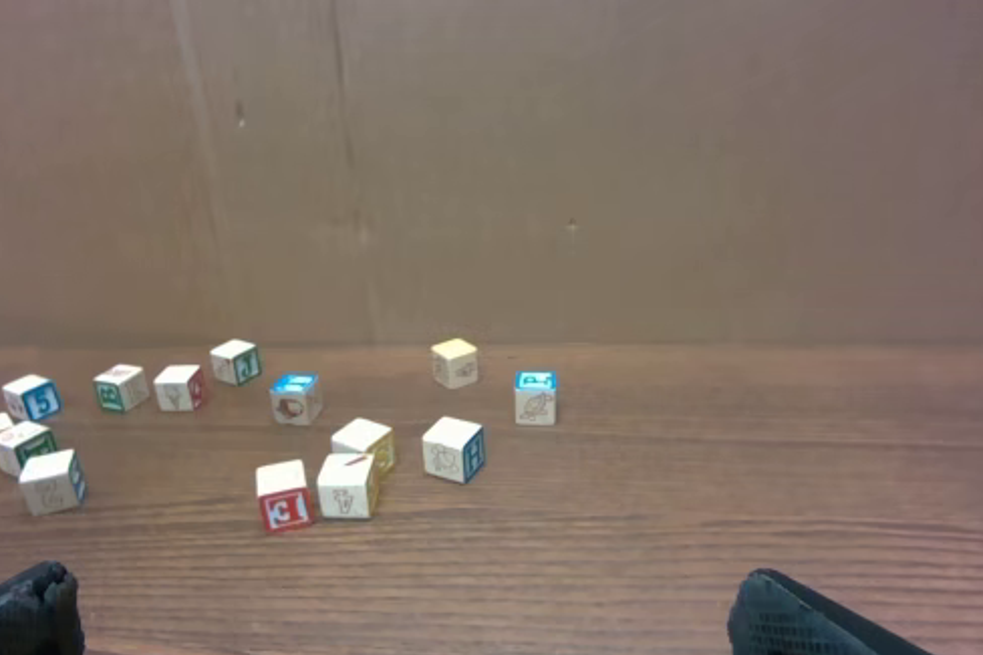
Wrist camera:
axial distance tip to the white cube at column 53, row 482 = 11.2 inches
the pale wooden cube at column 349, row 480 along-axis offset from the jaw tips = 10.2 inches
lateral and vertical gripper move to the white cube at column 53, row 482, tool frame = Left 9.7 inches, down 7.1 inches
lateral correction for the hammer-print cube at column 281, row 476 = Left
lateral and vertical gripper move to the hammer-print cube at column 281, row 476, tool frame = Left 3.5 inches, down 6.3 inches
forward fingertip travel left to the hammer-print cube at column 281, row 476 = 10.4 inches
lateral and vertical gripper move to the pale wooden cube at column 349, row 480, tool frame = Left 1.8 inches, down 6.3 inches
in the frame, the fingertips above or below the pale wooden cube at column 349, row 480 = Below
